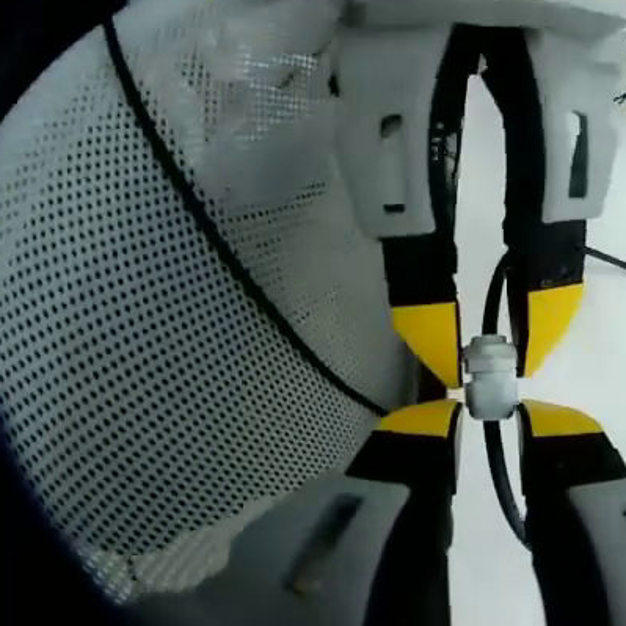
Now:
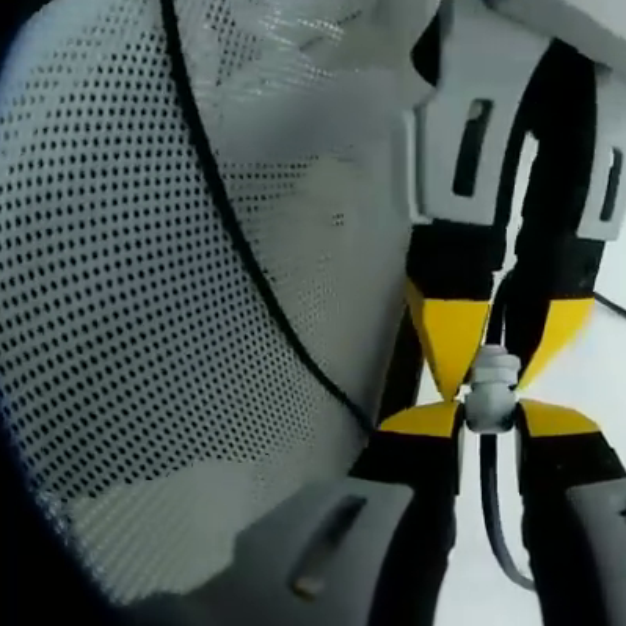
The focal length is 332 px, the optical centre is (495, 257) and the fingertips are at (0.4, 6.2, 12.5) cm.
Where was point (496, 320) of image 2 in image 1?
[492, 311]
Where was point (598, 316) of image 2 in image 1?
[619, 282]
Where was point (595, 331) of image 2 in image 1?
[616, 300]
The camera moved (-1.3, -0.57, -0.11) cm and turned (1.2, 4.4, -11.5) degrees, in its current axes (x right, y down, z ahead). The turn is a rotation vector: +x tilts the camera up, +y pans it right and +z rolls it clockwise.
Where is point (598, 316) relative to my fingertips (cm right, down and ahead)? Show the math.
In image 1: (619, 282)
Lens distortion: small
Without the rotation = (619, 282) rotated by (-1.2, -4.4, 11.5) degrees = (583, 309)
Disparity in x = 583 − 598 = -15 px
Pixels from centre = 583 − 495 = 88 px
Depth = (focal length × move right − pixels from centre × move ahead) ÷ disparity = (332 × (-1.3) − 88 × (-0.11)) ÷ (-15) = (-431.6 − (-9.68)) ÷ (-15) = -421.92 ÷ (-15) = 28.1 cm
Right of the camera ≈ 9.1 cm
Down from the camera ≈ 5.2 cm
Offset = (right, down, depth) − fingertips = (9.1, 5.2, 28.1) − (0.4, 6.2, 12.5) = (8.7, -1.0, 15.6) cm
Between the fingers? no
